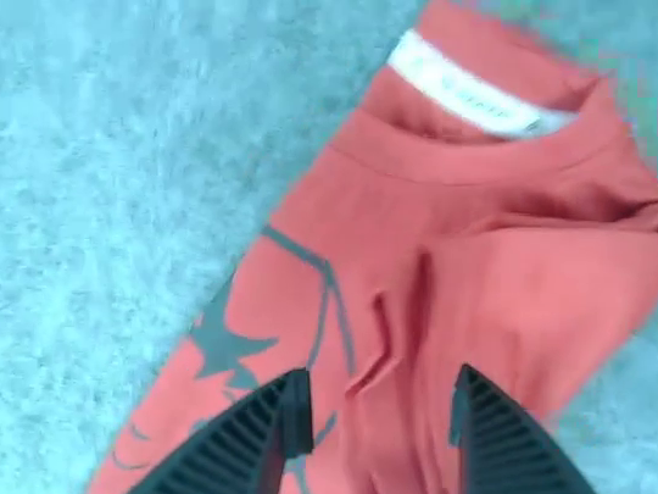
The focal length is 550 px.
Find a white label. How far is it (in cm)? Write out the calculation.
Location: (467, 99)
Opposite edges: (392, 52), (550, 132)
Span in pixels = sqrt((550 - 392)^2 + (132 - 52)^2) = 177 px
True span: about 6.3 cm
Depth = focal length * true span / span in pixels = 550 * 6.3 / 177 = 19.6 cm
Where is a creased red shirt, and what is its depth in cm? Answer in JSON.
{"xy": [479, 244], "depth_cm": 17.8}
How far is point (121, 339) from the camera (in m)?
0.230
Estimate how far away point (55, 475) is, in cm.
24.0
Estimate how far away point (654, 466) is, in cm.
20.0
